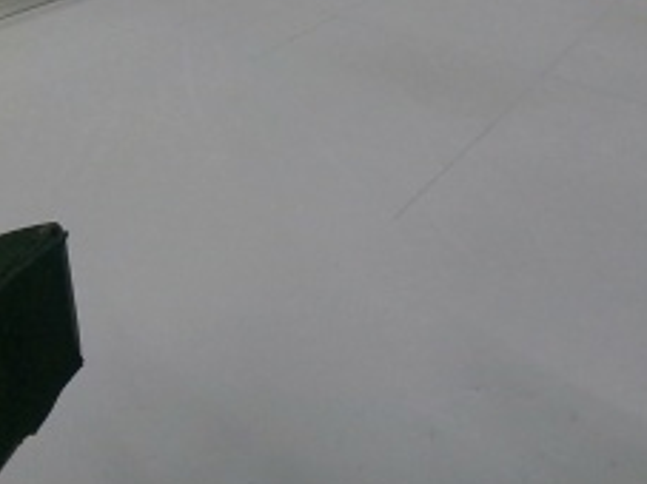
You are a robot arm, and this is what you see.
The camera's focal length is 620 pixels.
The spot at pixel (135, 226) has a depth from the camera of 20 cm.
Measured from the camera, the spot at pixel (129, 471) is 14 cm away.
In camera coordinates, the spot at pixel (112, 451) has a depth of 14 cm.
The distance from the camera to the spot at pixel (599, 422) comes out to 15 cm.
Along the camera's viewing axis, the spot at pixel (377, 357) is 16 cm out.
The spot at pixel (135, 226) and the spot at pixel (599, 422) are 15 cm apart.
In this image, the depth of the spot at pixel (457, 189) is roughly 22 cm.
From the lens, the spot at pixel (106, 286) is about 18 cm away.
